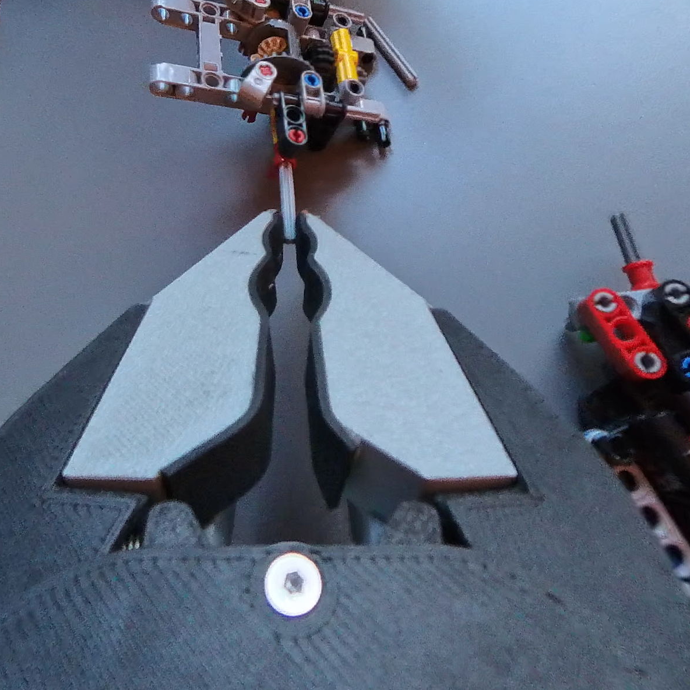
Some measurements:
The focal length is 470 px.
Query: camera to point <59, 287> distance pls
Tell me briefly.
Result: Point <59, 287> lies at roughly 7.1 inches from the camera.
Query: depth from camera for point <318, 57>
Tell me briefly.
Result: The estimated depth of point <318, 57> from the camera is 6.1 inches.
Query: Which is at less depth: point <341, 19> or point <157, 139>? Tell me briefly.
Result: Of the two, point <341, 19> and point <157, 139>, the one nearest the camera is point <341, 19>.
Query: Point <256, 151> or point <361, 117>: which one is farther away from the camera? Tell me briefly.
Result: From the camera's viewpoint, the farther of point <256, 151> and point <361, 117> is point <256, 151>.
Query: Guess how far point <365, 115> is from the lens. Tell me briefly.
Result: Measured from the camera, point <365, 115> is 6.1 inches away.
